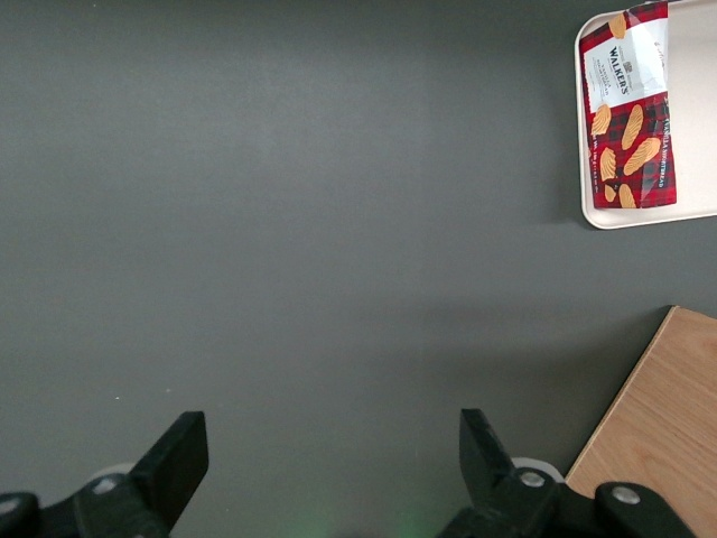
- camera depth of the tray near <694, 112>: 55.5 cm
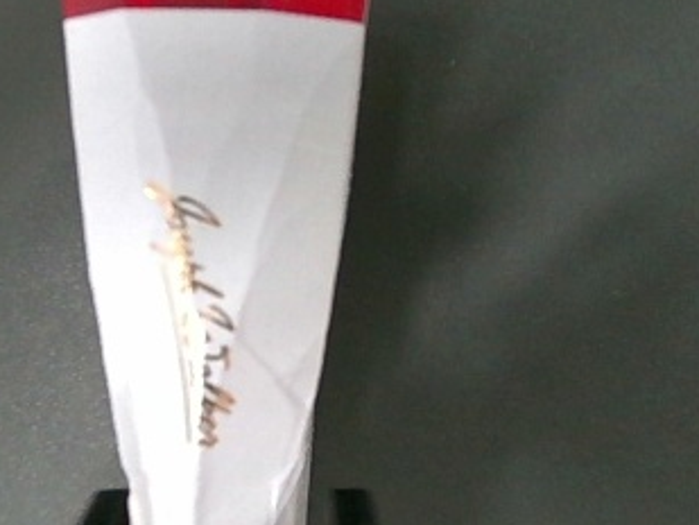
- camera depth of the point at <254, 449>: 10.3 cm
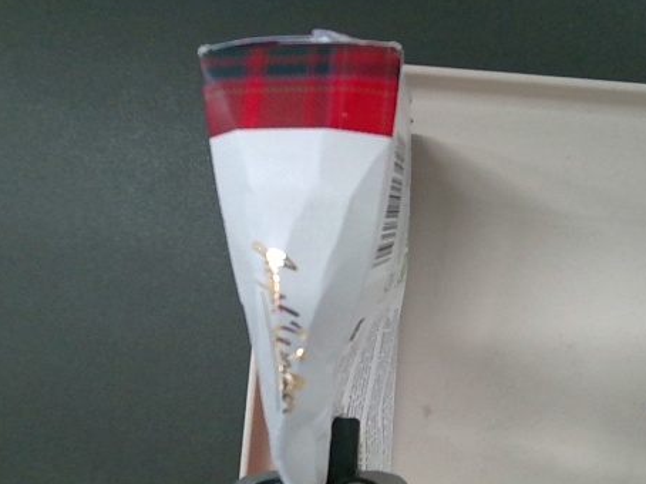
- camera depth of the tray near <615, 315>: 20.2 cm
